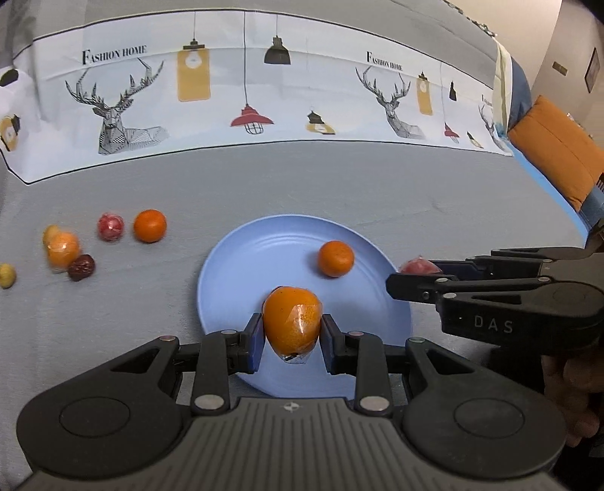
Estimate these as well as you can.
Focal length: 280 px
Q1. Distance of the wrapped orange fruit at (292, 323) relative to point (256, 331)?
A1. Approximately 2.3 centimeters.

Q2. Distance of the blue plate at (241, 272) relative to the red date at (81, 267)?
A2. Approximately 16.7 centimeters.

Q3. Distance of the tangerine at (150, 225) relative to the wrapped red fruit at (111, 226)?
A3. Approximately 4.5 centimeters.

